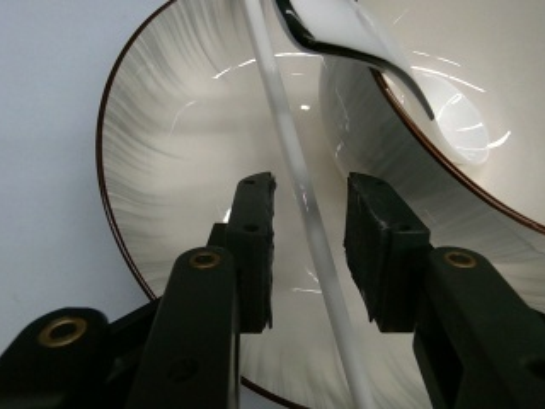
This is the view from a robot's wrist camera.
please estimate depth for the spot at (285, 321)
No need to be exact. Close to 0.13 m.
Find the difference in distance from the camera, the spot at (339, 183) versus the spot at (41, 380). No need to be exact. It's 0.11 m deeper.
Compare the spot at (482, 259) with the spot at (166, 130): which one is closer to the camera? The spot at (482, 259) is the nearer one.
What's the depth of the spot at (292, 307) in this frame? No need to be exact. It's 0.13 m away.
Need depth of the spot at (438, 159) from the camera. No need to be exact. I'd say 0.08 m.
